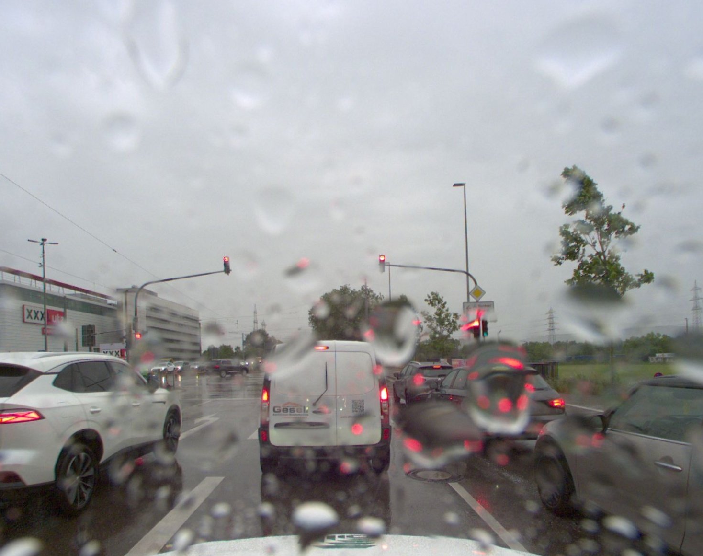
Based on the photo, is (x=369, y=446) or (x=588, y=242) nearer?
(x=369, y=446)

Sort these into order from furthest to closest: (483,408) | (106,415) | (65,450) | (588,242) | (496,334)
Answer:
1. (496,334)
2. (588,242)
3. (483,408)
4. (106,415)
5. (65,450)

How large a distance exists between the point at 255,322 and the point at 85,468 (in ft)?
8.09

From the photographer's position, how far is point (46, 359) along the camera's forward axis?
4.39 m

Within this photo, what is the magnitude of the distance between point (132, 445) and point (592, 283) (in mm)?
16889

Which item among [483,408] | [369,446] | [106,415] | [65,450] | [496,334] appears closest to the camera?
[65,450]

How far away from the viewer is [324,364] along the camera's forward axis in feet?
19.0

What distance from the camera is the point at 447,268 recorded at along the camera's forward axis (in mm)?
23841

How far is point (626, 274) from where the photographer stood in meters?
16.3

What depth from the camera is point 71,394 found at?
4419 mm

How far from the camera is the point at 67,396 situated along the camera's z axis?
14.4 ft

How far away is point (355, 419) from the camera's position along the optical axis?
5.68m

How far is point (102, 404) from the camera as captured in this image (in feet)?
16.1

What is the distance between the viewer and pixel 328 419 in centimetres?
563

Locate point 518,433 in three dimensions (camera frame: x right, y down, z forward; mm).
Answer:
(2605, 2393, 7089)

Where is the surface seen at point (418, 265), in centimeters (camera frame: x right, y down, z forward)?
(332, -52, 2404)

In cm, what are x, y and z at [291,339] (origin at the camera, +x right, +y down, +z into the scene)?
(-78, 78, 585)

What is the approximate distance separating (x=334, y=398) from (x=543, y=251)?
766 inches

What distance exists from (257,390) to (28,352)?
98.4 inches

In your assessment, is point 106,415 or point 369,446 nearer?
point 106,415

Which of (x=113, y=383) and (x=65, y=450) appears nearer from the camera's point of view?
(x=65, y=450)

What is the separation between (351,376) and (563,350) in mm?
19212

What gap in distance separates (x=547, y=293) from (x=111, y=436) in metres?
21.3
